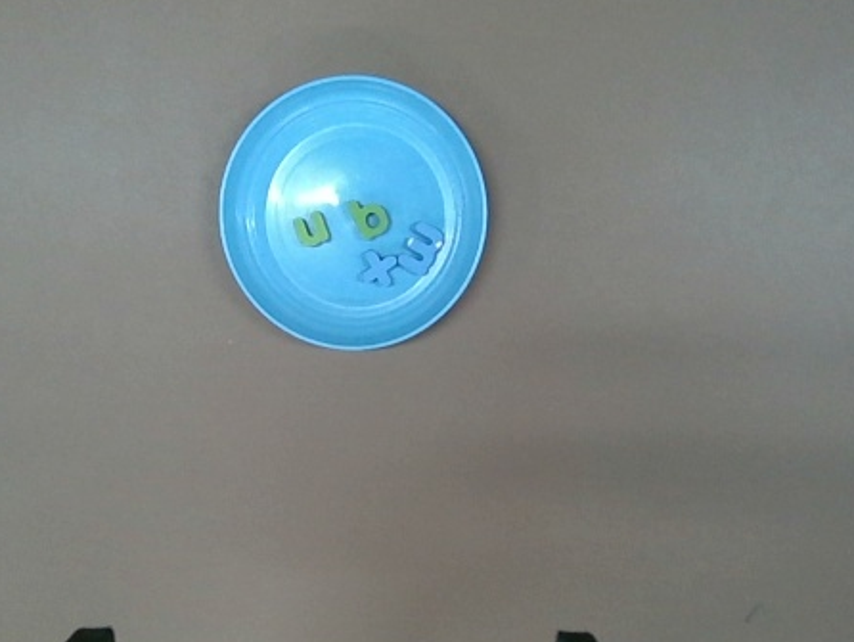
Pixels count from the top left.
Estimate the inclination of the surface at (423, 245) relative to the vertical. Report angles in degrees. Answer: 84
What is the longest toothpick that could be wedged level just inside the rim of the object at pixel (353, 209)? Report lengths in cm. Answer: 19
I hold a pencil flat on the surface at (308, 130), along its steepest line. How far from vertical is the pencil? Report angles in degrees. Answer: 74
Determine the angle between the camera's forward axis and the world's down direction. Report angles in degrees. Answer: 6
